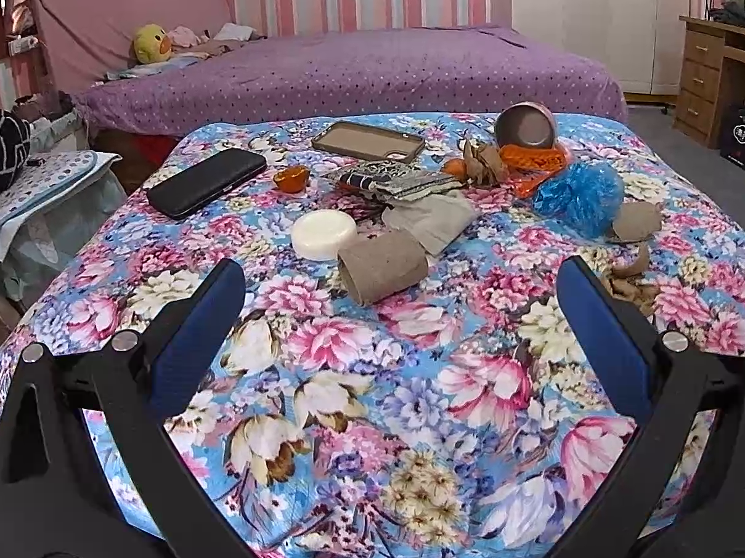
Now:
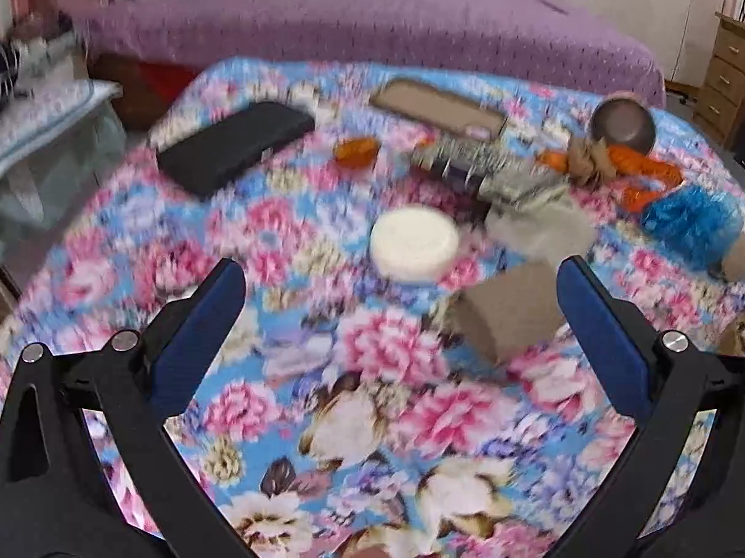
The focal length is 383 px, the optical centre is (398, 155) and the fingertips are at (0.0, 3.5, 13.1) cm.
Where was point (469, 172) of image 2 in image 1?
[363, 177]
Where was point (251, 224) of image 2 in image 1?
[211, 232]
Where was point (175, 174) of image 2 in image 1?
[160, 207]
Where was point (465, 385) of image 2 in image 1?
[339, 319]
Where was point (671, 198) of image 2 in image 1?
[554, 179]
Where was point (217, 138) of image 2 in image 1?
[191, 177]
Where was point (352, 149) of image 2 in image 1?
[287, 175]
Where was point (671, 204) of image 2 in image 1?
[554, 184]
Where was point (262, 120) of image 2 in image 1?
[225, 162]
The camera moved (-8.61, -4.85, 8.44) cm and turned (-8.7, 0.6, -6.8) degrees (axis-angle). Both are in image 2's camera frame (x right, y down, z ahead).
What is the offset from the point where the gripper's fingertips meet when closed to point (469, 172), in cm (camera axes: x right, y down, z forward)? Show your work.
Match in image 1: (363, 177)
Lens distortion: small
Corrected for the turn = (363, 177) rotated by (8.7, -0.6, 6.8) degrees = (360, 114)
Disparity in x = 360 - 469 = -109 px
Pixels from centre = 360 - 398 = -38 px
Depth = (focal length × move right - pixels from centre × move ahead) / disparity = (383 × (-8.61) - (-38) × 8.44) / (-109) = (-3297.63 - (-320.72)) / (-109) = -2976.91 / (-109) = 27.3 cm
Right of the camera = (x - centre x) × depth / focal length = (469 - 398) × 27.3 / 383 = 5.1 cm
Down from the camera = (y - centre y) × depth / focal length = (172 - 155) × 27.3 / 383 = 1.2 cm
Offset = (right, down, depth) - fingertips = (5.1, 1.2, 27.3) - (0.0, 3.5, 13.1) = (5.1, -2.3, 14.2) cm
If I closed now, would that point be between the fingertips? no
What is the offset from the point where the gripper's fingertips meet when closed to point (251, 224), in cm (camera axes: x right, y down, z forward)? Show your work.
Match in image 1: (211, 232)
Lens distortion: large, but it mostly cancels out here
Corrected for the turn = (211, 232) rotated by (8.7, -0.6, 6.8) degrees = (204, 151)
Disparity in y = 151 - 224 = -73 px
Pixels from centre = 151 - 155 = -4 px
Depth = (focal length × move down - pixels from centre × move ahead) / disparity = (383 × (-4.85) - (-4) × 8.44) / (-73) = (-1857.55 - (-33.76)) / (-73) = -1823.79 / (-73) = 25.0 cm
Right of the camera ≈ -10.3 cm
Down from the camera ≈ 4.8 cm
Offset = (right, down, depth) - fingertips = (-10.3, 4.8, 25.0) - (0.0, 3.5, 13.1) = (-10.3, 1.3, 11.9) cm
If I closed now, would that point be between the fingertips? no
